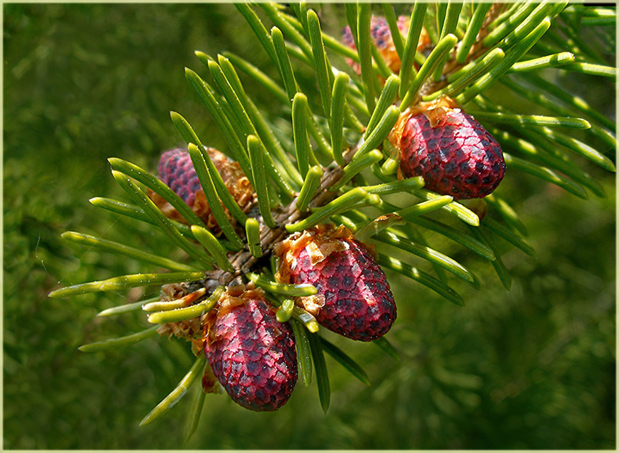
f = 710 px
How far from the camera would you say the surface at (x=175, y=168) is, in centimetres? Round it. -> The surface at (x=175, y=168) sits 11 cm from the camera.
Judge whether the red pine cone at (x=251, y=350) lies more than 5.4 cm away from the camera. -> Yep
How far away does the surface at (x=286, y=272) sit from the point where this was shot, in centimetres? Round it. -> In this image, the depth of the surface at (x=286, y=272) is roughly 10 cm.
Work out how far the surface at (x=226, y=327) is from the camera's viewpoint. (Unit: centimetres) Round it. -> The surface at (x=226, y=327) sits 9 cm from the camera.
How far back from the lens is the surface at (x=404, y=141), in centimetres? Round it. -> The surface at (x=404, y=141) appears at a camera distance of 10 cm.
